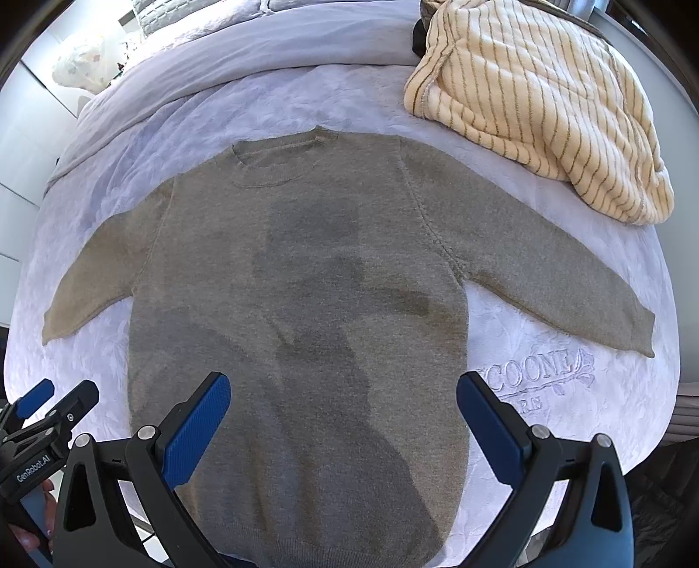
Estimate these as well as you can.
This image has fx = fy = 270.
Give the depth of the surface at (426, 240) relative to the camera. Report lengths in centimetres.
Answer:
25.3 centimeters
Give the depth of the surface at (441, 386) relative to the camera. Report lengths in centimetres.
Answer:
21.6 centimeters
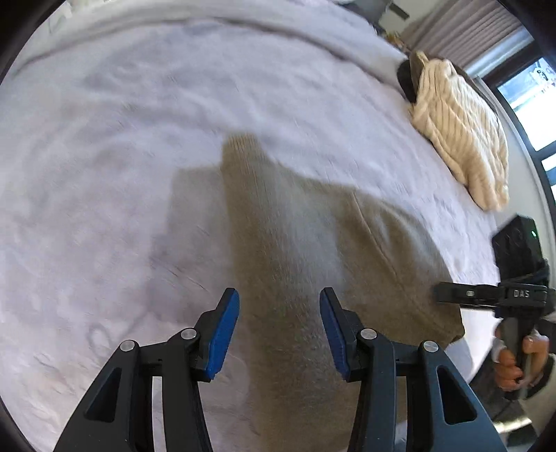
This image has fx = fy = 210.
Give the depth of the surface at (195, 102) relative to the camera. Report lengths in centimetres.
Answer:
19.3 centimeters
Give the depth of the surface at (367, 341) relative to the camera. Report lengths in centimetres.
Answer:
6.6 centimeters
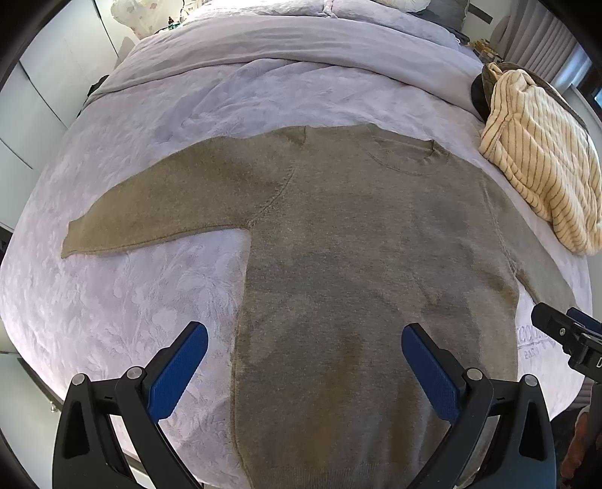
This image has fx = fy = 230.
Give the depth of the surface at (307, 230) relative to the camera. Report lengths in centimetres.
Answer:
26.8 centimeters
Give the depth of the surface at (393, 149) relative to the camera. Report lengths in centimetres.
Answer:
31.3 centimeters
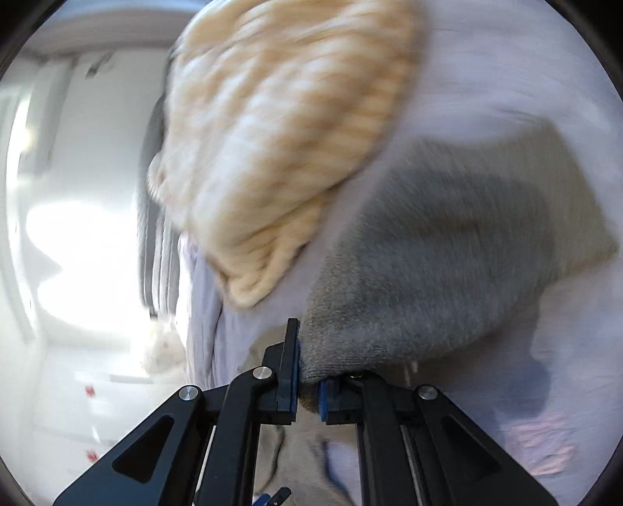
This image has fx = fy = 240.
Give the depth of the surface at (421, 233) relative to the camera. Report lengths in centimetres.
Answer:
11.2 centimeters
Give the depth of the surface at (108, 229) relative to the camera. Report lengths in centimetres.
Answer:
141.5 centimeters
